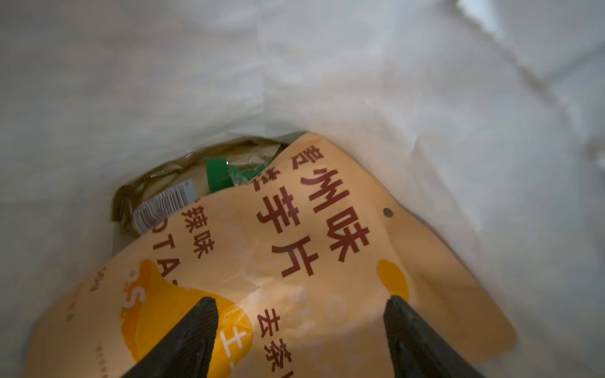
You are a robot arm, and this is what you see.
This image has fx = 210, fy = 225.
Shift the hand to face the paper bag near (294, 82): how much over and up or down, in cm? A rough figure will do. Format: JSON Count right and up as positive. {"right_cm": 0, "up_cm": 8}
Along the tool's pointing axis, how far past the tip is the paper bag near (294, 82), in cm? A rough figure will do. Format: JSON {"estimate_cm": 7}
